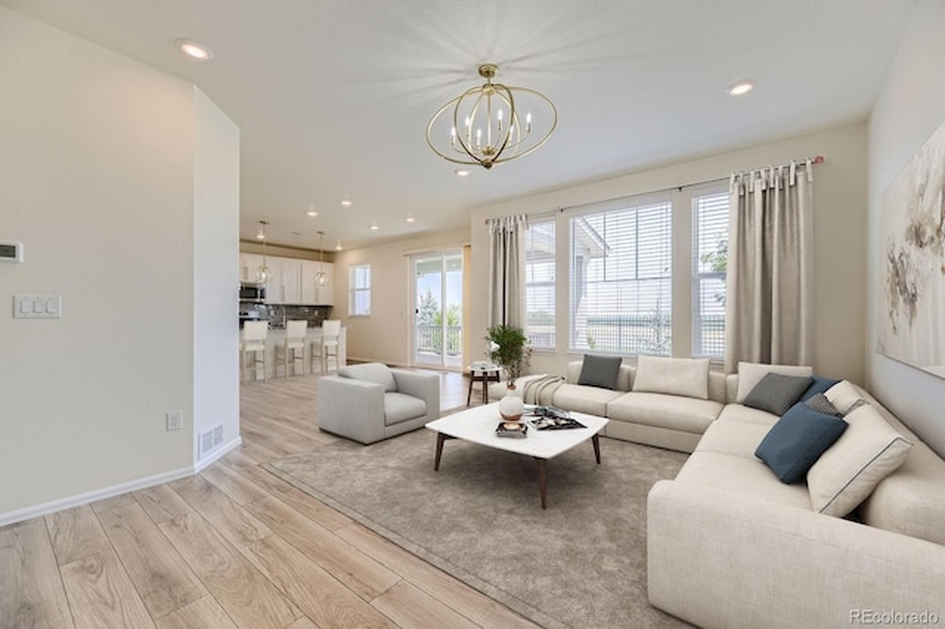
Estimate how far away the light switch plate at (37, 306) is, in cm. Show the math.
Endpoints: (12, 307), (62, 307)
Physical size ≈ 29.0 cm
Apparent size = 62 - 12 = 50 px
Focal length ≈ 380 px
Distance from the camera = focal length · physical size / apparent size = 380 · 29.0 / 50 = 220.4 cm
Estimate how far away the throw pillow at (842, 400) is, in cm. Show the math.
Endpoints: (835, 384), (853, 409)
Physical size ≈ 19.5 cm
Apparent size = √((853 - 835)² + (409 - 384)²) = 31 px
Distance from the camera = focal length · physical size / apparent size = 380 · 19.5 / 31 = 239.0 cm
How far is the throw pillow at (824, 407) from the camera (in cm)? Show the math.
Endpoints: (802, 402), (842, 414)
Physical size ≈ 24.0 cm
Apparent size = √((842 - 802)² + (414 - 402)²) = 42 px
Distance from the camera = focal length · physical size / apparent size = 380 · 24.0 / 42 = 217.1 cm
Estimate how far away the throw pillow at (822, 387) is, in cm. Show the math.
Endpoints: (802, 394), (841, 379)
Physical size ≈ 31.8 cm
Apparent size = √((841 - 802)² + (394 - 379)²) = 42 px
Distance from the camera = focal length · physical size / apparent size = 380 · 31.8 / 42 = 287.7 cm
